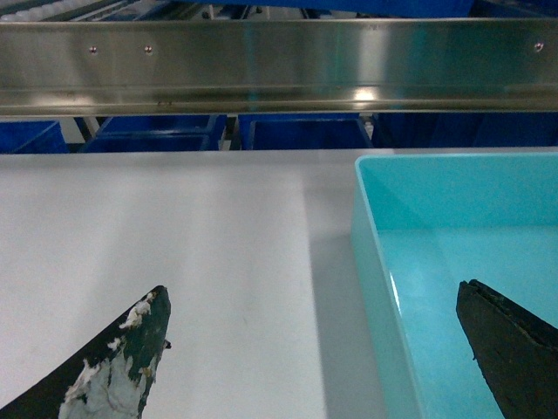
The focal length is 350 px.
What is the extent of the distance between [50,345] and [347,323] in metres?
0.262

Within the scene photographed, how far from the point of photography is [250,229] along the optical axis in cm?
40.4

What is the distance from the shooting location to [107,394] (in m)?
0.070

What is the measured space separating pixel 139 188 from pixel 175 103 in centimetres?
12.1

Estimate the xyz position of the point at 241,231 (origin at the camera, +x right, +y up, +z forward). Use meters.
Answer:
(-0.049, -0.017, 0.402)

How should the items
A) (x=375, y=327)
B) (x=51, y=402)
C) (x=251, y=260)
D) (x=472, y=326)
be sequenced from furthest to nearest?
(x=251, y=260)
(x=375, y=327)
(x=472, y=326)
(x=51, y=402)

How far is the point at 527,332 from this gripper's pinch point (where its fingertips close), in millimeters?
50

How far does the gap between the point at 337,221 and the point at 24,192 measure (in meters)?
0.399

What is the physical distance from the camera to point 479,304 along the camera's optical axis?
0.093 metres

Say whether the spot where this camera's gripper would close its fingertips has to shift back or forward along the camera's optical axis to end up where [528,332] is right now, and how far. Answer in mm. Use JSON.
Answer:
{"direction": "back", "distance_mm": 24}

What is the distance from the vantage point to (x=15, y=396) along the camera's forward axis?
276 mm

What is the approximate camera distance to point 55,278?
359mm

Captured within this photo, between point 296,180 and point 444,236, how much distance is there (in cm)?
19.3

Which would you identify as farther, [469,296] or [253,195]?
[253,195]

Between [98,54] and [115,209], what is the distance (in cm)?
17.3

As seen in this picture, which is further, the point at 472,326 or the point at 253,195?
the point at 253,195

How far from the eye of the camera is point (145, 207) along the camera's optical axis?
1.418 ft

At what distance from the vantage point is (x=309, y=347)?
0.989ft

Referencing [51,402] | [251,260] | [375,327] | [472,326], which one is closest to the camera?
[51,402]

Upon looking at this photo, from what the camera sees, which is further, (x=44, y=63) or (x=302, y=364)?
(x=44, y=63)

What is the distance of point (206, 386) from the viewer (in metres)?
0.281

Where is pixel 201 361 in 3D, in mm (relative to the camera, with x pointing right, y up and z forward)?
(-70, -122, 295)

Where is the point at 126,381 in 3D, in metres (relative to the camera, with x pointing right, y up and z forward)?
(-0.034, -0.036, 0.076)

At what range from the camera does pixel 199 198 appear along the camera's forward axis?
44.4 cm

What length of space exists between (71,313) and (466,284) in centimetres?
34.9

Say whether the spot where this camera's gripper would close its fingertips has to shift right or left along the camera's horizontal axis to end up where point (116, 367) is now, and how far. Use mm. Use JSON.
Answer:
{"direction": "left", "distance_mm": 43}

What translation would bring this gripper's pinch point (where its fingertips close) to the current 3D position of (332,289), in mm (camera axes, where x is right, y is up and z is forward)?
(37, -48, 242)
